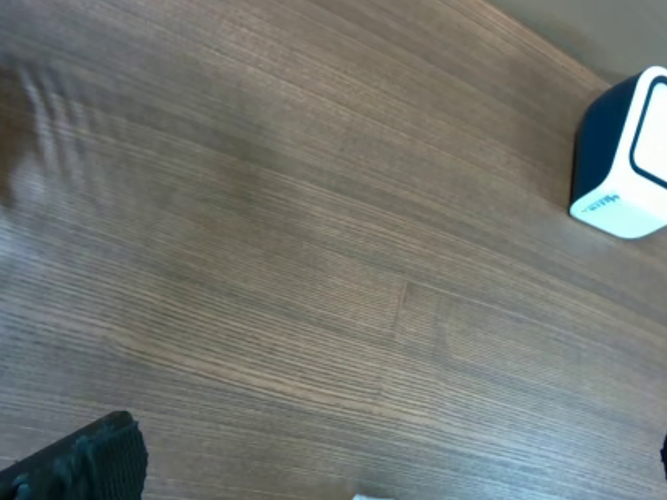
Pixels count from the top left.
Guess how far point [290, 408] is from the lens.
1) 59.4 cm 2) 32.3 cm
2) 32.3 cm
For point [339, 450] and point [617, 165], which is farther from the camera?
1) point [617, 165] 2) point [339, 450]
1) point [617, 165]
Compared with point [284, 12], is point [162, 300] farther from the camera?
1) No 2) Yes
1) No
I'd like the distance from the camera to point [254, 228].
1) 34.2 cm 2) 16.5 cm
1) 34.2 cm
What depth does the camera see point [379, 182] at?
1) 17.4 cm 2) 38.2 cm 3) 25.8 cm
2) 38.2 cm
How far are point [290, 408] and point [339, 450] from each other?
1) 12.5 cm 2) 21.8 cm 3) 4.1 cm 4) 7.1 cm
3) 4.1 cm
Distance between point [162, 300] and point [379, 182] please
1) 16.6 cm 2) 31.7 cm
1) 16.6 cm
